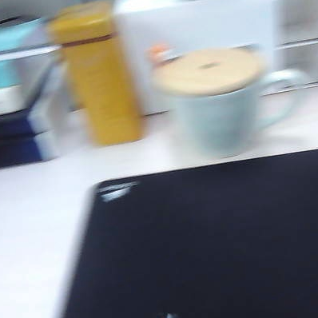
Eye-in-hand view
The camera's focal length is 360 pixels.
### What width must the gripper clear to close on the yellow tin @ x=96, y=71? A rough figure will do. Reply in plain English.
6 cm or so.

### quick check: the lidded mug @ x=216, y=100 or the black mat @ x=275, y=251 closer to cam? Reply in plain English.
That's the black mat.

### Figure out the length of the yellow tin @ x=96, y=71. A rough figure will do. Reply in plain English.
Best guess, 14 cm.

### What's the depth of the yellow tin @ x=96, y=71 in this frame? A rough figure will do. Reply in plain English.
Approximately 34 cm.

